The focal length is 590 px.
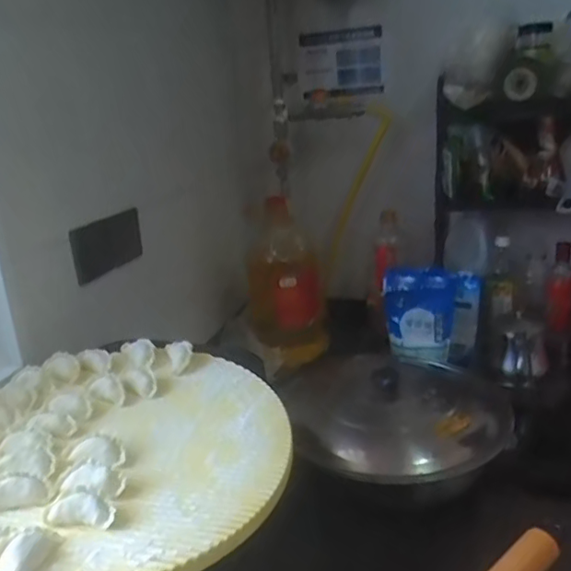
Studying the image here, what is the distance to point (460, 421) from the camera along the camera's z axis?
775mm

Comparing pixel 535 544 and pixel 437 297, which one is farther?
pixel 437 297

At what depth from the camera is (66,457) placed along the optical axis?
23.71 inches

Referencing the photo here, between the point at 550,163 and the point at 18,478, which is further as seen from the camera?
the point at 550,163

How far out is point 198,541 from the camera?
0.504 meters

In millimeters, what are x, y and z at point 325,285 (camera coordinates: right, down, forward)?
(97, -1, 1422)

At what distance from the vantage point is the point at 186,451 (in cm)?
61.2

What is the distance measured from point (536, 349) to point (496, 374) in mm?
84

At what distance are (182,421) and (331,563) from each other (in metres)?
0.288

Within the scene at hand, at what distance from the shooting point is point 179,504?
54.6cm

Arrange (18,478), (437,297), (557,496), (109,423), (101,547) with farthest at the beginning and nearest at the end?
1. (437,297)
2. (557,496)
3. (109,423)
4. (18,478)
5. (101,547)

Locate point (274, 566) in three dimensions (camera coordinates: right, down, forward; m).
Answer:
(-0.013, 0.355, 0.744)

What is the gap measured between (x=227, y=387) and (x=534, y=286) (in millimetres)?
760

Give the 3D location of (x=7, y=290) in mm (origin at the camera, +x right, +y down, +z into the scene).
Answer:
(-365, 7, 777)

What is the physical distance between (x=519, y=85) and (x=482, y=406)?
2.132 ft

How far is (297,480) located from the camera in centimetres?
75.9

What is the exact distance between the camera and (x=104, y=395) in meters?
0.711

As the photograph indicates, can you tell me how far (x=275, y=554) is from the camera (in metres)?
0.748

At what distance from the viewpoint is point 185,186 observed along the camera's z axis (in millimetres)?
1285

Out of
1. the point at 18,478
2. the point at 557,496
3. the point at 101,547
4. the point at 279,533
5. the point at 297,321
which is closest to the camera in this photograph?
the point at 101,547

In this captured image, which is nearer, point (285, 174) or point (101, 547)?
point (101, 547)

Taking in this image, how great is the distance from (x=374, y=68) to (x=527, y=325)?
2.277 feet

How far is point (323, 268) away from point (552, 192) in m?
0.517
